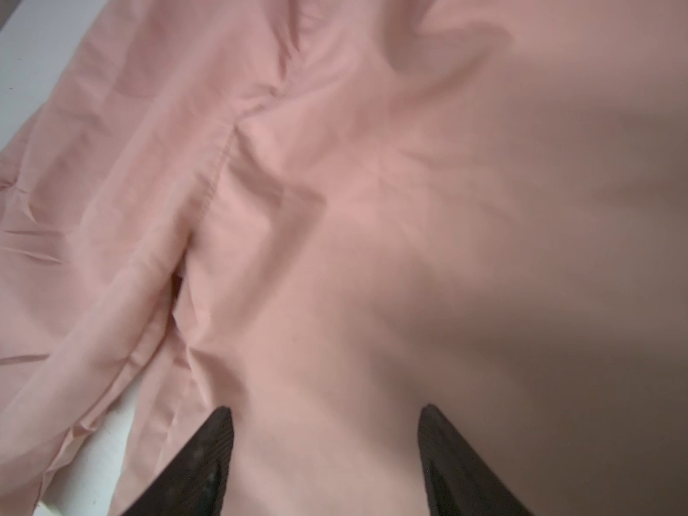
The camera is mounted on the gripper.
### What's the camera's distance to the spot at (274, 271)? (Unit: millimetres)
182 mm.

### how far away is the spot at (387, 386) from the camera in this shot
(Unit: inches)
6.2 in.

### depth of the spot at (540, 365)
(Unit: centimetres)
14.4 cm.

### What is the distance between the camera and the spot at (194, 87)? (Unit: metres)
0.233 m.

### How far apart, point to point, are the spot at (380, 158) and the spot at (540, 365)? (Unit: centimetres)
13.4 cm.

